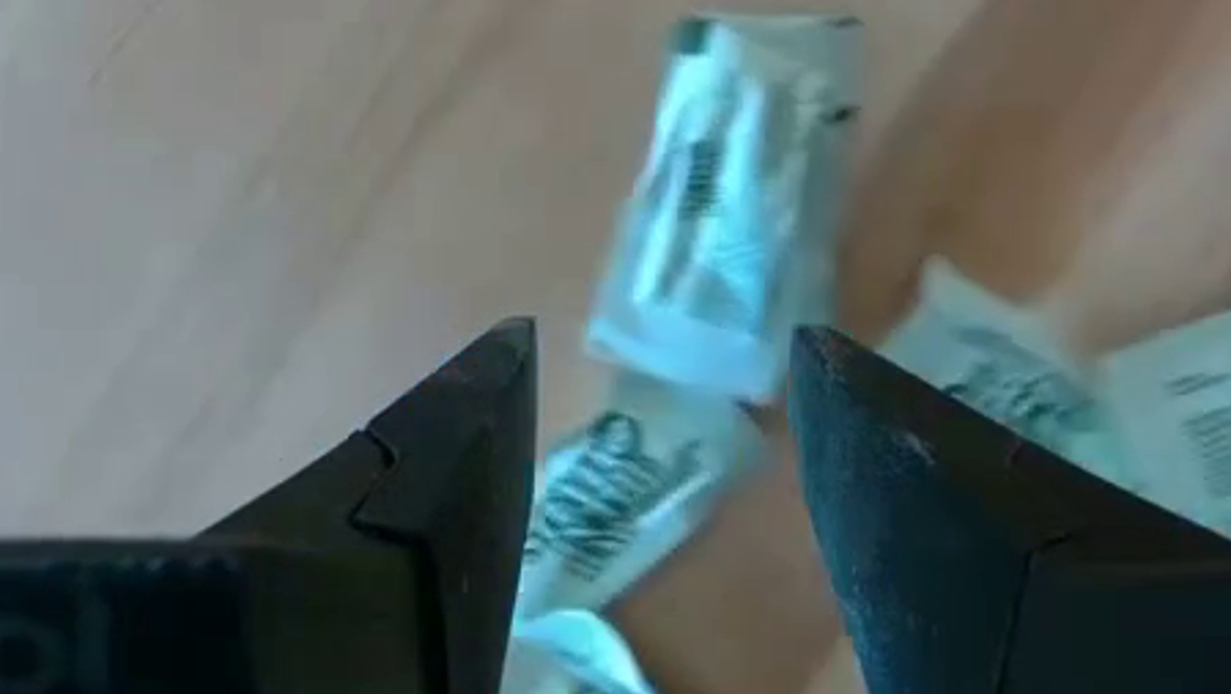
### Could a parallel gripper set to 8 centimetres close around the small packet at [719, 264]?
yes

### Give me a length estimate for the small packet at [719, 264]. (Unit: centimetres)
6.8 centimetres

